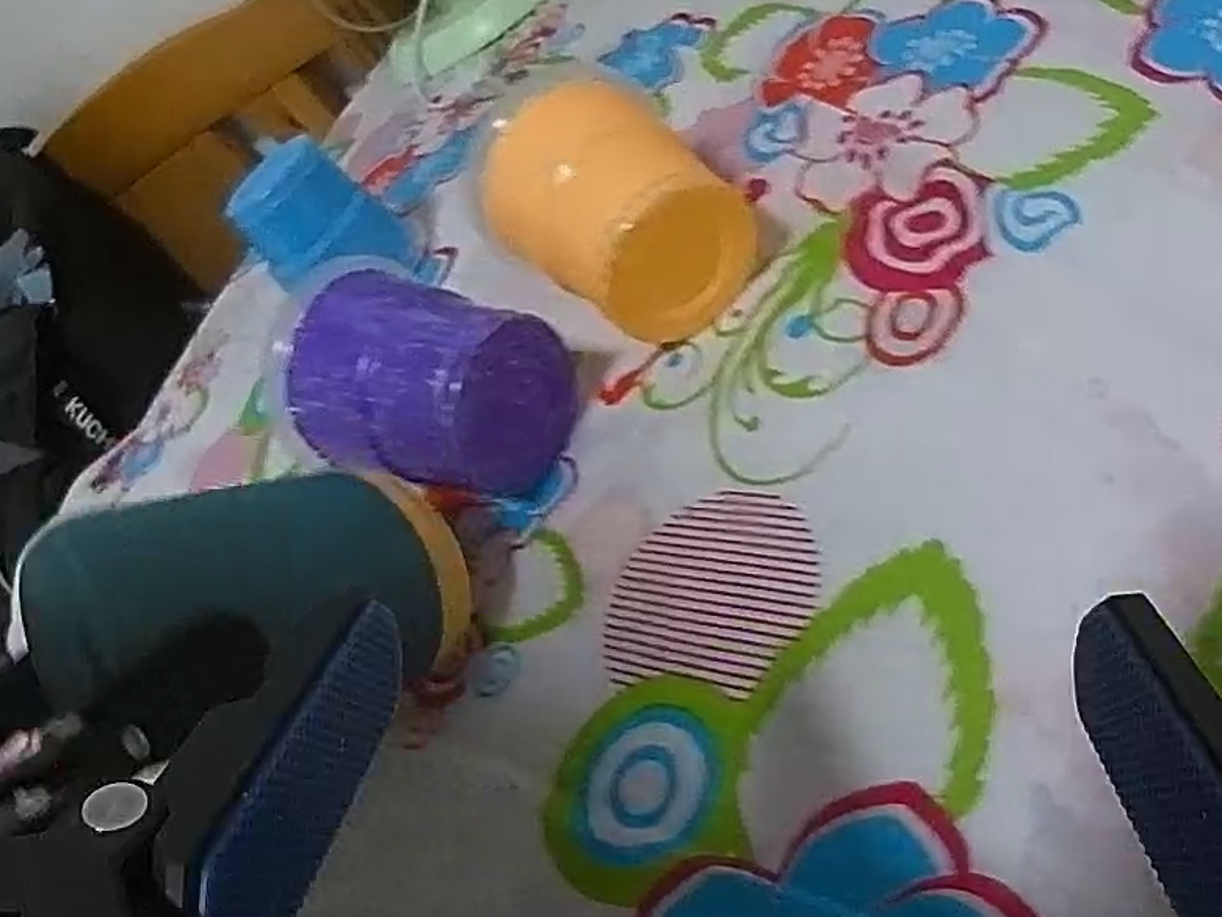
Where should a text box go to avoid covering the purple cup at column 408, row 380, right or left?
right
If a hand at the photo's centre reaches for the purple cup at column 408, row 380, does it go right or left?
left
